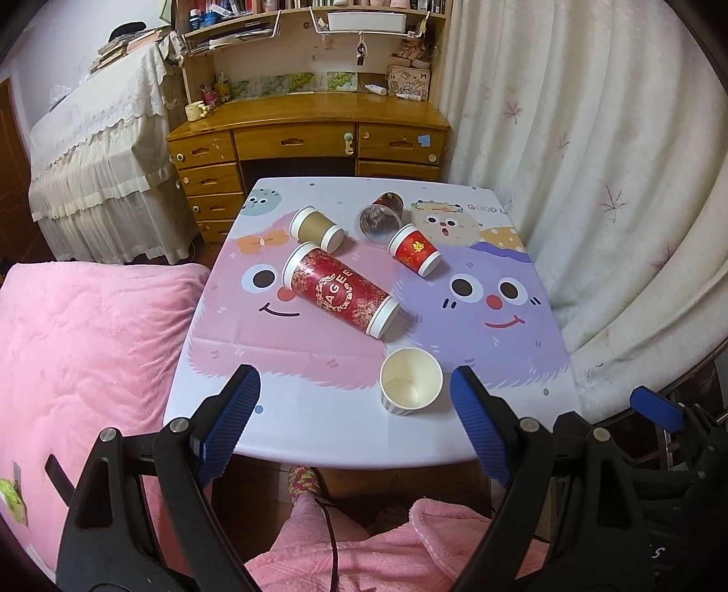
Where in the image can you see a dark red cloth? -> not in view
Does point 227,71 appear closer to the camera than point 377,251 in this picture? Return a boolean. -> false
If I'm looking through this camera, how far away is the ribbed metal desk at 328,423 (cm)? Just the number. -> ribbed metal desk not visible
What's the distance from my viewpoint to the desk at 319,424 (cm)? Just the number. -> 34.9
